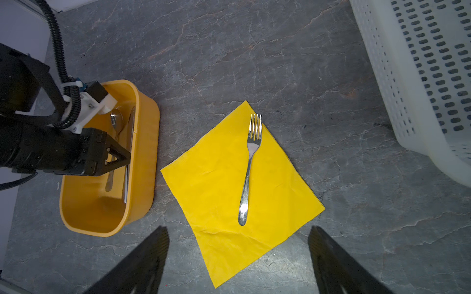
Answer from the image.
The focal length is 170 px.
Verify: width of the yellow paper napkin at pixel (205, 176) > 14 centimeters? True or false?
true
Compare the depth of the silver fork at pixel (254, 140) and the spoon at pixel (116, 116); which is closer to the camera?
It looks like the silver fork is nearer.
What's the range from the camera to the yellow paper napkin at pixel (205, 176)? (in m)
Roughly 0.290 meters.
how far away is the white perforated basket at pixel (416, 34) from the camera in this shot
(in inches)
8.9 inches or so.
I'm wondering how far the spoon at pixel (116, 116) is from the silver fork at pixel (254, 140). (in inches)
Close to 11.9 inches.
